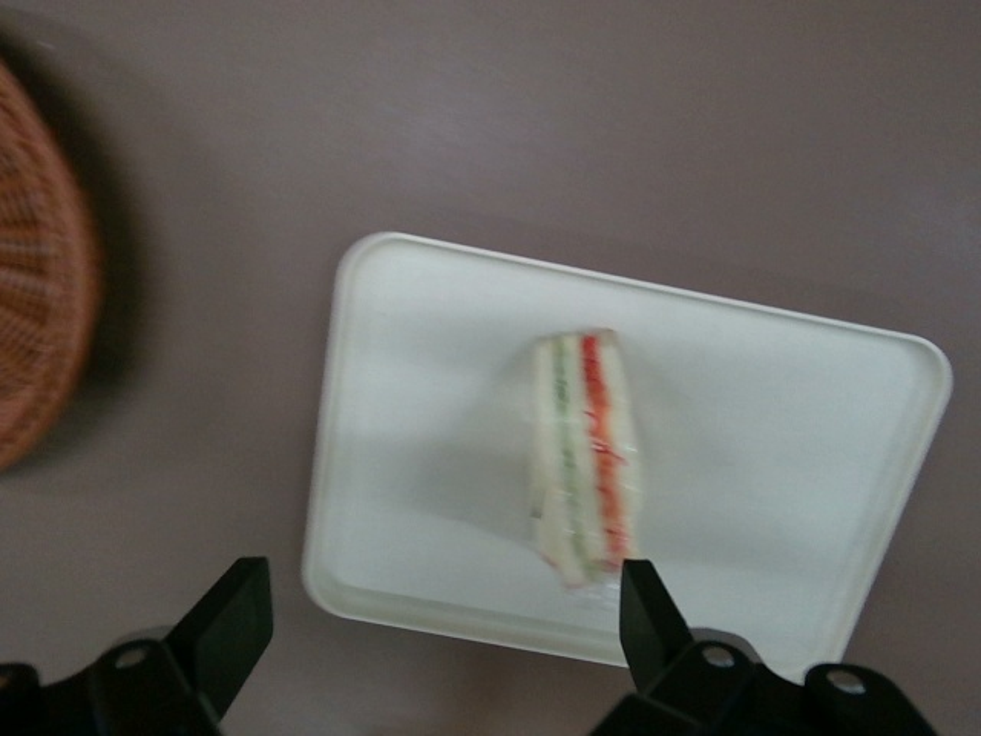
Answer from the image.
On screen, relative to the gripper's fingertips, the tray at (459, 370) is higher.
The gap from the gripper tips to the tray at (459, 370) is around 8.7 inches.
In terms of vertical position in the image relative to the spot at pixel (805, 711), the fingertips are further up.
